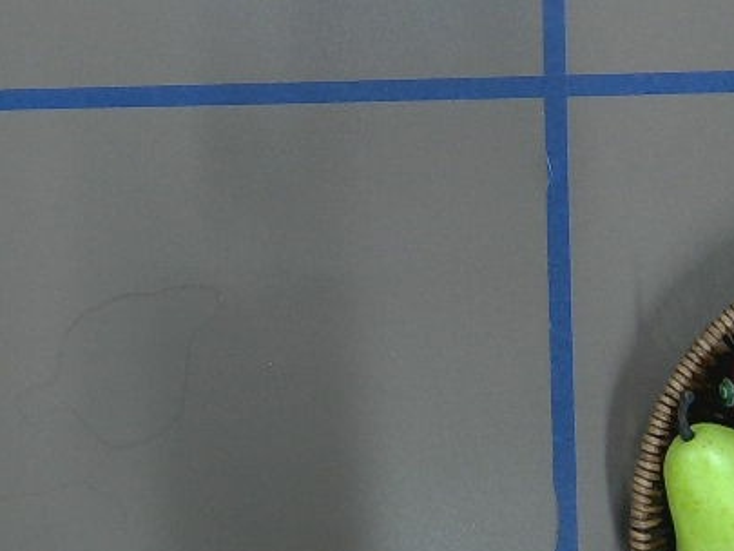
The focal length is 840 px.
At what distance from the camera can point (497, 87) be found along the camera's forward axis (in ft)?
1.242

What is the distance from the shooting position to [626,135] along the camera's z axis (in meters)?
0.376

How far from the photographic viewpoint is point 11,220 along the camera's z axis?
0.387 metres

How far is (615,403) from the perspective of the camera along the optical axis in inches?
14.77

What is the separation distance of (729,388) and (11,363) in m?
0.308

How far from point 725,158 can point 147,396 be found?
28.1 cm

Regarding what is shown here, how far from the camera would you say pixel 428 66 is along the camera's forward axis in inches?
14.95

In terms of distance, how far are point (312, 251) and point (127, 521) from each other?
148mm

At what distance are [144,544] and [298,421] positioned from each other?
8.9 cm

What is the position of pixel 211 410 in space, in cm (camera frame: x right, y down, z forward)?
(-7.1, 6.1, 38.2)

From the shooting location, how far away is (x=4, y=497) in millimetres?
386

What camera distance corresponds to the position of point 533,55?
378mm

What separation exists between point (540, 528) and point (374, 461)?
0.078 metres

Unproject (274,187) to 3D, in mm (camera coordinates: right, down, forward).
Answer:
(-43, -41, 382)

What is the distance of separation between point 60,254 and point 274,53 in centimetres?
13.7

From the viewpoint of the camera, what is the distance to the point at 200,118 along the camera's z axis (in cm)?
38.4

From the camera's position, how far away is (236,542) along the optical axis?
0.381 meters

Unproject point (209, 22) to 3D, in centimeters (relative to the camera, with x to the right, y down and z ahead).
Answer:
(-7.4, -11.9, 38.4)
